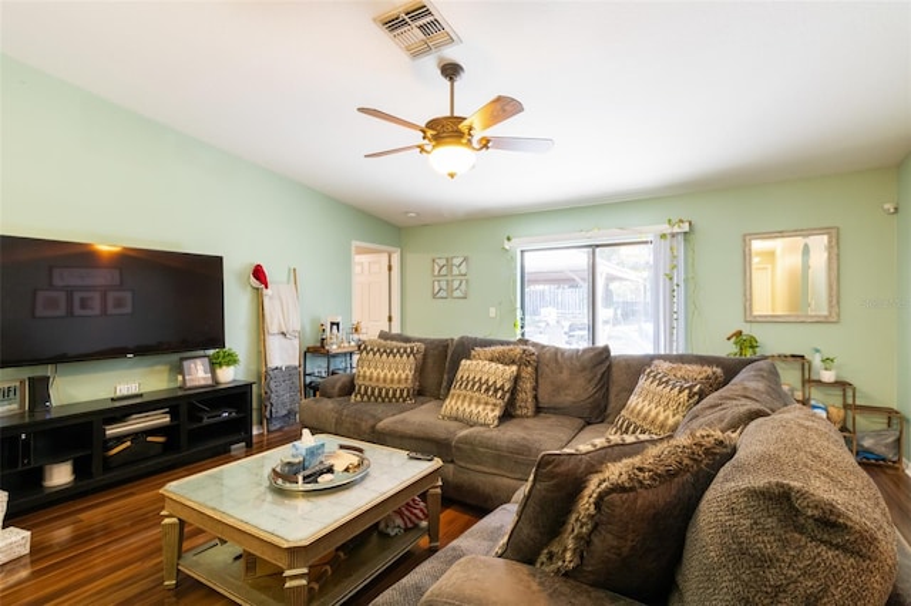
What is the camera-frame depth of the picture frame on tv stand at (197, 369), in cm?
359.0
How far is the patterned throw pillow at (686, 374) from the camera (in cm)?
227.3
